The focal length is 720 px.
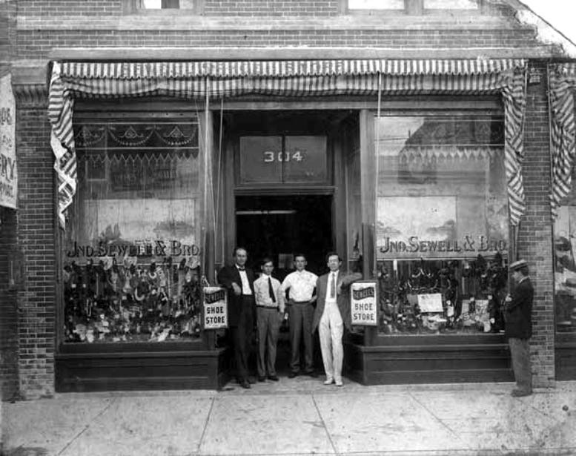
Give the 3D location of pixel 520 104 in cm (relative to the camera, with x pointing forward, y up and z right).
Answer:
(1000, 173, 325)

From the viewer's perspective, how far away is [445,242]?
1044 centimetres

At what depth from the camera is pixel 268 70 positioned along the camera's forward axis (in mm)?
9750

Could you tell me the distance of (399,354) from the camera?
9992mm

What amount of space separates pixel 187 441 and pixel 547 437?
377cm

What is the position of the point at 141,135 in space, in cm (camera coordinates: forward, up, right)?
(1016, 132, -208)

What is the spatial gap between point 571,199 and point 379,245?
295 cm

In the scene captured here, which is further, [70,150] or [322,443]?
[70,150]

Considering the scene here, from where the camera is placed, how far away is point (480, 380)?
32.8ft

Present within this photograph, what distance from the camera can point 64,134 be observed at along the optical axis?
31.2 ft

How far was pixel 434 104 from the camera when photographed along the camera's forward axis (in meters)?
10.2

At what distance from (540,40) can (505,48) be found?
545 millimetres

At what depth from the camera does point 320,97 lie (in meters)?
10.1

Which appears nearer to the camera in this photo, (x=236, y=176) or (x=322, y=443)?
(x=322, y=443)

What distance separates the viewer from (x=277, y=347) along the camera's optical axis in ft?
42.0

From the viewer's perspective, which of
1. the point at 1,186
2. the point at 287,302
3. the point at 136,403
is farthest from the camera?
the point at 287,302

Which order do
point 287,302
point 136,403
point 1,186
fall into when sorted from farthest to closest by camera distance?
point 287,302 → point 136,403 → point 1,186

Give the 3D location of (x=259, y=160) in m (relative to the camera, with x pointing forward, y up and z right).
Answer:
(11.62, 1.10, -0.46)

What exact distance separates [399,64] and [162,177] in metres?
3.70

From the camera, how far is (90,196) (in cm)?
1020

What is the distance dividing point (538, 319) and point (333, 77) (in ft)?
14.6

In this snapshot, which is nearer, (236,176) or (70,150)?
(70,150)

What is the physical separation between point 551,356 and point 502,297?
3.45 feet
